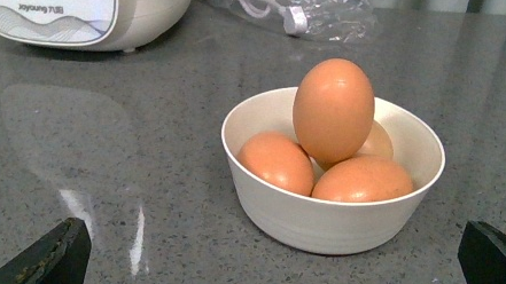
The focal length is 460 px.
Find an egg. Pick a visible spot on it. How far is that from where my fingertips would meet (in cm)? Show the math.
Where the fingertips would meet: pixel (264, 233), depth ≈ 10.0 cm
Egg: pixel (270, 154), depth ≈ 24.6 cm
Ahead = object depth - fingertip depth = 24.6 - 10.0 = 14.6 cm
Right of the fingertips ≈ 1.4 cm
Down from the fingertips ≈ -1.0 cm
Distance = sqrt(ahead^2 + right^2 + down^2) = sqrt(14.6^2 + 1.4^2 + (-1.0)^2) = 14.7 cm
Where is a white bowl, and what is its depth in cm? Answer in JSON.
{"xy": [311, 225], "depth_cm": 21.7}
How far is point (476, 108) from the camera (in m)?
0.390
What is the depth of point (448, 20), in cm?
60.9
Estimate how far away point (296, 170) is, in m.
0.239
